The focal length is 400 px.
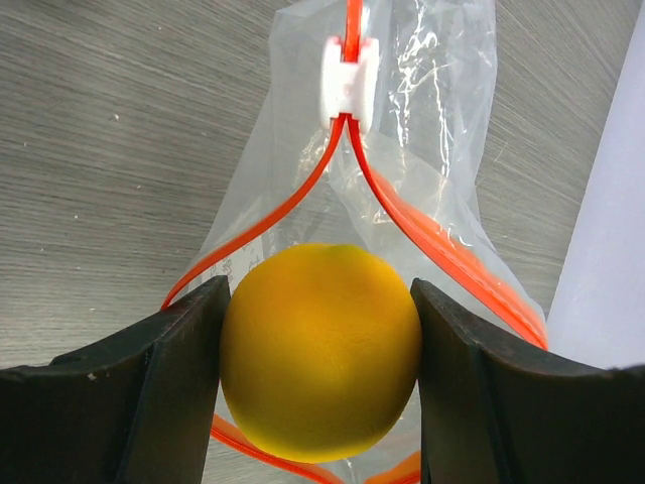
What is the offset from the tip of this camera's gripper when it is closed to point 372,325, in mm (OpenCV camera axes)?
(16, 5, -42)

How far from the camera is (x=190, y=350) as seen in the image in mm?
97

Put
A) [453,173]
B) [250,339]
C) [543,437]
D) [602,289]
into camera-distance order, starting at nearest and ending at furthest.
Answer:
[543,437] < [250,339] < [453,173] < [602,289]

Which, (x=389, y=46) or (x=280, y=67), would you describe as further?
(x=389, y=46)

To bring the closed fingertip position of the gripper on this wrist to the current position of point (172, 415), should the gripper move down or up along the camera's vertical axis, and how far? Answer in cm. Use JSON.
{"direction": "down", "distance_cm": 2.1}

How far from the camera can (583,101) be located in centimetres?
48.5

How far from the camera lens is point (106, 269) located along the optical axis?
8.04 inches

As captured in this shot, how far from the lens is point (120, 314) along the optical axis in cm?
21.3

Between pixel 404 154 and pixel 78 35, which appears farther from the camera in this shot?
pixel 404 154

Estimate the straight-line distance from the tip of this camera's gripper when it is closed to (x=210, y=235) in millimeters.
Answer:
109

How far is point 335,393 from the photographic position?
0.335 feet

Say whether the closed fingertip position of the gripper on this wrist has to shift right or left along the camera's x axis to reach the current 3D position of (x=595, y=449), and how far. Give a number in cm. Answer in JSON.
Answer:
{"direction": "right", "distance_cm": 3.6}

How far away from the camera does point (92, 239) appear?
7.78 inches

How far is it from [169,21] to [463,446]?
8.68 inches

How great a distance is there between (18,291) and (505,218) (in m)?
0.42

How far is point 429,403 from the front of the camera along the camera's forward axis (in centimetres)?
10.7

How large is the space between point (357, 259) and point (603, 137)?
59.1 centimetres

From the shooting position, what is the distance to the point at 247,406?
107 mm

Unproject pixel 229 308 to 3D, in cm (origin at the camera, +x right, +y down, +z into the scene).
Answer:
(-2.8, 1.9, 11.9)

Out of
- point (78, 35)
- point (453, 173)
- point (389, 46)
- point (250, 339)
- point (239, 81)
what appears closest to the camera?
point (250, 339)

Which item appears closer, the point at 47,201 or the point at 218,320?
the point at 218,320

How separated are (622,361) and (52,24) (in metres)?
0.69

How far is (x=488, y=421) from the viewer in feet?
0.23

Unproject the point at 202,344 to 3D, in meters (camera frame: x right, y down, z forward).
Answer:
(-0.032, 0.027, 0.106)

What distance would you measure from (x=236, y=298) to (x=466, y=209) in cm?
31.3

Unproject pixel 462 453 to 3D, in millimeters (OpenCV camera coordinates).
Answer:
(30, 44, 83)

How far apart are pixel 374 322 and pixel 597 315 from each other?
0.60 meters
